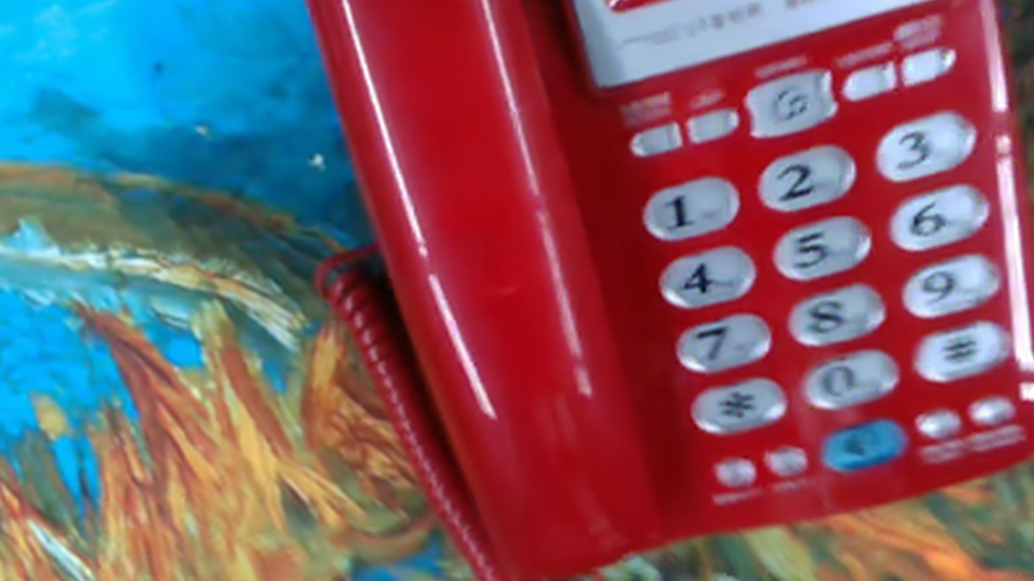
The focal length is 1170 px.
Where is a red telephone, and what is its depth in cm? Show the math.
Pixel: (657, 11)
Opposite edges: (371, 217), (1006, 84)
Apparent size = sqrt((1006 - 371)^2 + (217 - 84)^2) = 649 px
Actual size: about 16.1 cm
Depth = focal length * actual size / apparent size = 1170 * 16.1 / 649 = 29.0 cm
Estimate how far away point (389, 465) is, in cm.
35.4
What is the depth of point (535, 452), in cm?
29.6
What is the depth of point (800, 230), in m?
0.301
